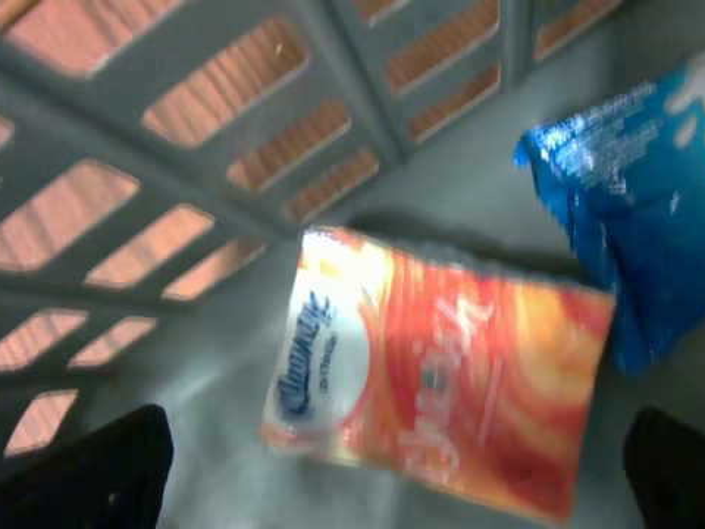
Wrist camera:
If the robot turned its wrist camera as little as possible so that the blue Oreo pack just slipped out of view, would it turn right or left?
[A] right
[B] left
B
Should I advise someone starting from the blue Oreo pack to search to the right in the image for the wipes packet located at (431, 384)?
[A] yes
[B] no
B
Scrolling through this picture from its upper end, which of the blue Oreo pack or the wipes packet located at (431, 384) do you come across first?
[A] the blue Oreo pack
[B] the wipes packet
A
